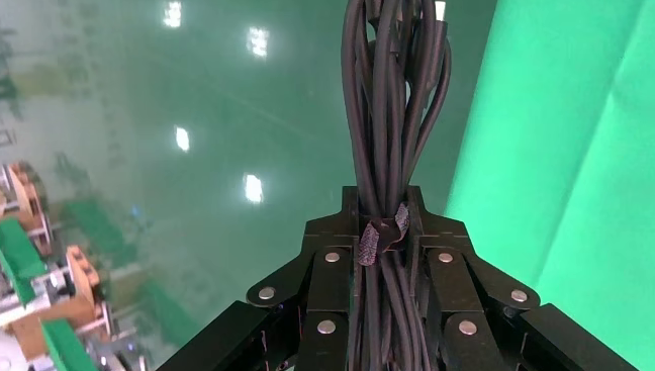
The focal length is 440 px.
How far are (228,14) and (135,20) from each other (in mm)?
309

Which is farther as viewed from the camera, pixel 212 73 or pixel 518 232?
pixel 212 73

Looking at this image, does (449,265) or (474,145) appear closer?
(449,265)

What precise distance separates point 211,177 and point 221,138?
97 millimetres

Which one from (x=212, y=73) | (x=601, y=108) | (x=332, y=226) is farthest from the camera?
(x=212, y=73)

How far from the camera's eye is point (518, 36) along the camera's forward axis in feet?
1.232

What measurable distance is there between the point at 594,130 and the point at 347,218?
12.06 inches

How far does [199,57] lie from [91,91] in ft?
1.805

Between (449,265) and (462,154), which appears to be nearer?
(449,265)

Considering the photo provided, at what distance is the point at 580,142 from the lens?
0.364m

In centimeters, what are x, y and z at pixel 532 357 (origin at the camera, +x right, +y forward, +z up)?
(4.7, 9.6, -3.9)

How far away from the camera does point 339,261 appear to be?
0.395ft

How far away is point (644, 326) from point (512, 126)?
0.212 m

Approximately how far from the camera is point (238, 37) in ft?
2.123

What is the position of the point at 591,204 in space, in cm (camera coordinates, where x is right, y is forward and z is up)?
(23.3, 37.0, -1.7)

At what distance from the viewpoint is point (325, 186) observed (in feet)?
2.001

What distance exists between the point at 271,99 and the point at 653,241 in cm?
48.5

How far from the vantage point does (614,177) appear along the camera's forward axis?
13.87 inches

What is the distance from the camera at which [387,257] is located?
0.149 m

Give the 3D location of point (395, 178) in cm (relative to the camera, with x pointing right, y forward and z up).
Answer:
(2.3, 14.6, 0.2)

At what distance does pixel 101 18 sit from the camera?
96.1cm

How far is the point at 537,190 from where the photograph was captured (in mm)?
402

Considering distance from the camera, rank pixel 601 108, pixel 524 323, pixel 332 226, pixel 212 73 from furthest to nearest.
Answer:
pixel 212 73 > pixel 601 108 > pixel 332 226 > pixel 524 323
